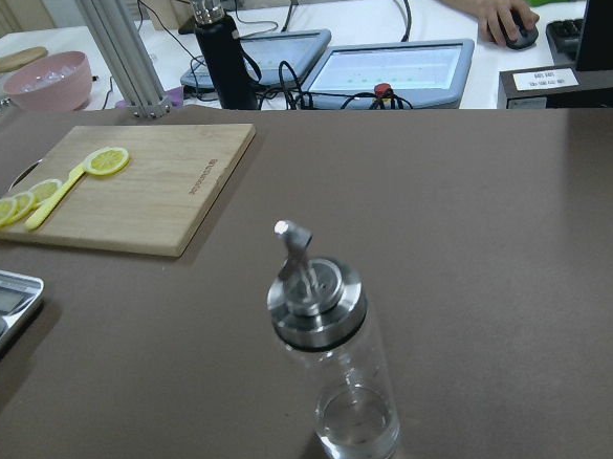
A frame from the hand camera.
For the surface at (50,304) and the surface at (333,156), whose distance to the camera is larger?
=> The surface at (333,156).
Could you tell me how far apart the surface at (92,128) and the surface at (333,156) really are? Roughly is fine.
=> Straight line: 42 centimetres.
is the surface at (13,109) behind the surface at (297,454) depth-wise
Yes or no?
=> yes
Is the surface at (77,169) farther from the camera than the surface at (427,159), or is it the other way around?
=> The surface at (77,169) is the farther one.
Depth to the surface at (92,128), please. Roughly is fine.
=> About 78 centimetres.
dist the surface at (13,109) to the surface at (297,454)? Roughly is fine.
=> Approximately 91 centimetres.
distance from the surface at (427,159) to the surface at (50,304)? Roughly is fine.
=> Best guess: 46 centimetres.
